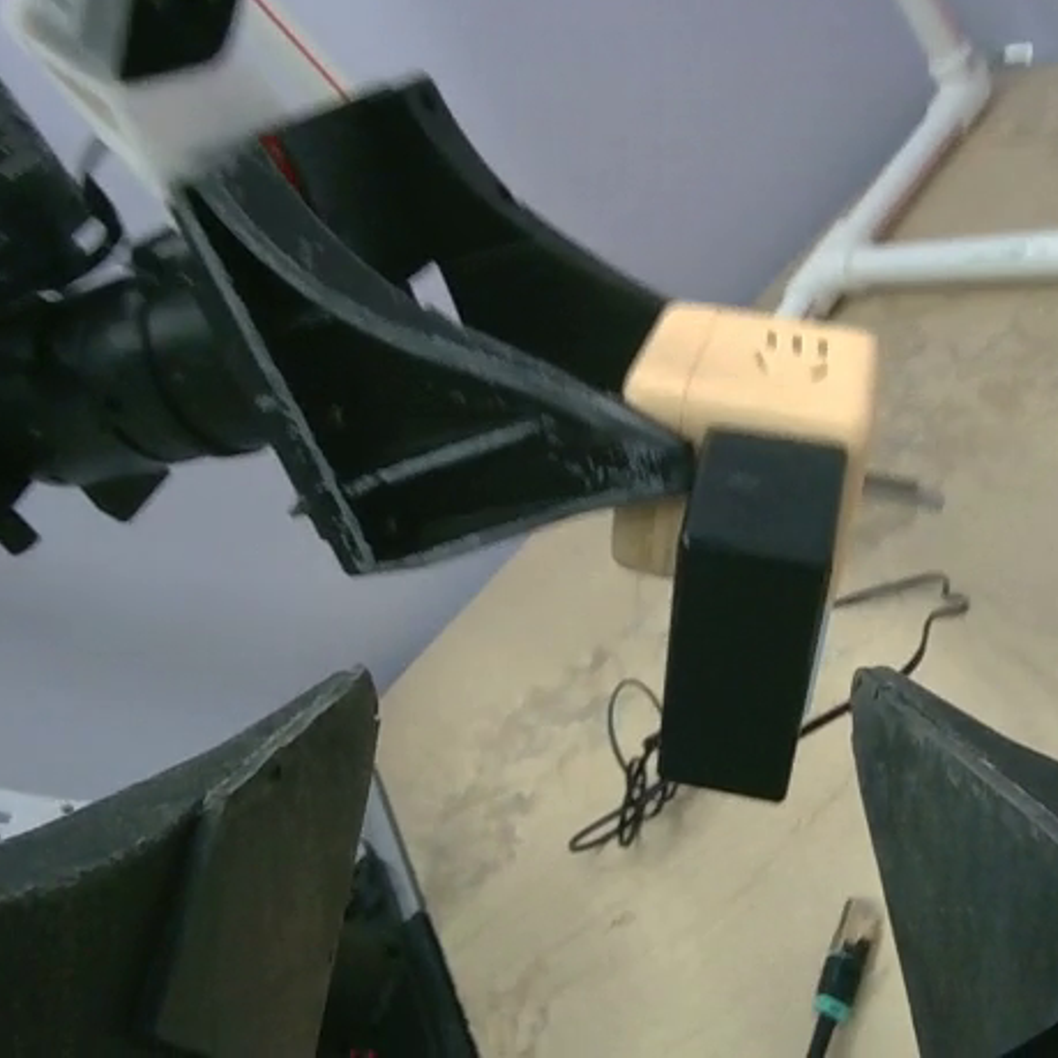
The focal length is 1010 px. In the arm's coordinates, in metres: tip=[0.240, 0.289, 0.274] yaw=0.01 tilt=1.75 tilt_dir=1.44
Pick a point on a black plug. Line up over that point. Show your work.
Black plug: at (750, 609)
Spot straight below the gripper: below the picture
Gap right in the picture ~ 0.009 m
Gap up in the picture ~ 0.044 m
Picture right, in the arm's axes = (cos(yaw), sin(yaw)) = (cos(0.01), sin(0.01)) = (1.000, 0.010)
Picture up, in the arm's axes = (-sin(yaw), cos(yaw)) = (-0.010, 1.000)
Move = gap right * picture right + gap up * picture up = 0.009 * (1.000, 0.010) + 0.044 * (-0.010, 1.000) = (0.009, 0.044) m
New position = tip + move = (0.240, 0.289) + (0.009, 0.044) = (0.249, 0.333) m
Length of the move = sqrt(0.009**2 + 0.044**2) = 0.045 m
Lined up to begin with (within 0.02 m)? 0.045 >= 0.02, so no
